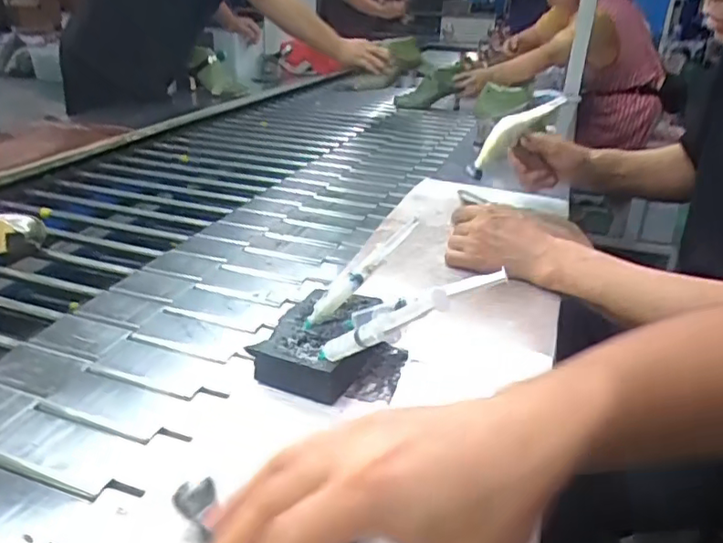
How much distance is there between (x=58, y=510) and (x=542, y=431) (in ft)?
1.240

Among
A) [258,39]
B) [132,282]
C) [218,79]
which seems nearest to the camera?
[132,282]

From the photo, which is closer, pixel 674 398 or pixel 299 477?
pixel 299 477

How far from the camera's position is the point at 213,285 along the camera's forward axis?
77.6 centimetres

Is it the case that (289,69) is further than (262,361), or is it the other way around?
(289,69)

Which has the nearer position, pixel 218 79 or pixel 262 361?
pixel 262 361

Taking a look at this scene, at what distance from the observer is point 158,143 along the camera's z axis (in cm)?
146.8

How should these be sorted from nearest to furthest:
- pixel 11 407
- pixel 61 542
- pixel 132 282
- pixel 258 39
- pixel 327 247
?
pixel 61 542 → pixel 11 407 → pixel 132 282 → pixel 327 247 → pixel 258 39

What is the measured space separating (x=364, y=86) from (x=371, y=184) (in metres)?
0.628

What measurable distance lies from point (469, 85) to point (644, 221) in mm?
932

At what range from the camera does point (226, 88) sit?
192.3 centimetres

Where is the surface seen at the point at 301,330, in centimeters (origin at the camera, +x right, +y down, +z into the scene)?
(-5.3, 5.2, 51.6)

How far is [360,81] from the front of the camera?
1.644 m

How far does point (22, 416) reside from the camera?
52.8 cm

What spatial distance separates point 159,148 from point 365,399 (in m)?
1.157

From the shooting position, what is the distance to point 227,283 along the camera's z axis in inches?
30.68

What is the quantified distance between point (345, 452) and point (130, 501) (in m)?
0.276

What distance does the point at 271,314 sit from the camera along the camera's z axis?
706 millimetres

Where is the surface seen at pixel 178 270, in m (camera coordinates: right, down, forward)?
(-0.255, -0.002, 0.811)

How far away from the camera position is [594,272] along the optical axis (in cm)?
63.2

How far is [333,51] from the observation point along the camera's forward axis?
1.786 metres

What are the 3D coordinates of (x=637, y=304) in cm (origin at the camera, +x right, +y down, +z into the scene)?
(29.2, 3.5, 61.5)

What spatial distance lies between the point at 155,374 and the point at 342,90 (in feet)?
4.100
